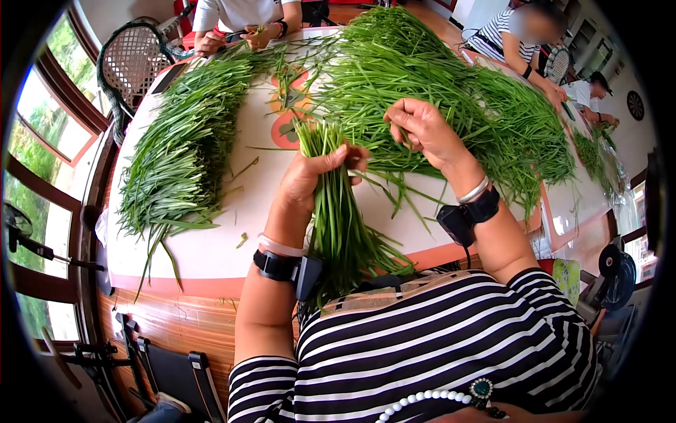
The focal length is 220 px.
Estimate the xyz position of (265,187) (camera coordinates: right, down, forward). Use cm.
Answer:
(-12.8, -2.7, 38.2)

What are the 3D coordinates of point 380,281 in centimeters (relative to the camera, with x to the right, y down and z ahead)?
(6.7, 11.9, 30.3)

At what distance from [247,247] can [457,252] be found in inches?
15.55

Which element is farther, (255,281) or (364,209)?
(364,209)

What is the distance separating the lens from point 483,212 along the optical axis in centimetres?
24.8

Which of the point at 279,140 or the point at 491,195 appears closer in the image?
the point at 491,195

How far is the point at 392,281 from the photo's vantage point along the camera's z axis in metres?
0.30

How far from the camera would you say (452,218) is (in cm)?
26.7

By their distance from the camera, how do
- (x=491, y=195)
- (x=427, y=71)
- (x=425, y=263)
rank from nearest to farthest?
(x=491, y=195), (x=425, y=263), (x=427, y=71)

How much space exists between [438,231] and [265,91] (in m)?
0.49

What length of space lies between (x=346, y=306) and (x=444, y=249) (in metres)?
0.23

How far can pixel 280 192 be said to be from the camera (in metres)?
0.28

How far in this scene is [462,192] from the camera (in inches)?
10.65

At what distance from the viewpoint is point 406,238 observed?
0.36 metres

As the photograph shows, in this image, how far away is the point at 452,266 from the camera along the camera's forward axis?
519mm

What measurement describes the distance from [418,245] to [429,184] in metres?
0.12

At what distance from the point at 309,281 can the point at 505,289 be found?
25.4cm

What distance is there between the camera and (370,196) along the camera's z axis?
37.5 centimetres

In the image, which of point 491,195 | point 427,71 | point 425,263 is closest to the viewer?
point 491,195

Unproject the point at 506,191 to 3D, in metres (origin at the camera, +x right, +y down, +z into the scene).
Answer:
(0.409, -0.024, 0.394)

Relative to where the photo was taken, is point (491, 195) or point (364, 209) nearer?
point (491, 195)

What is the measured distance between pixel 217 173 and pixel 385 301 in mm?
357

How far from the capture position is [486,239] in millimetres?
253
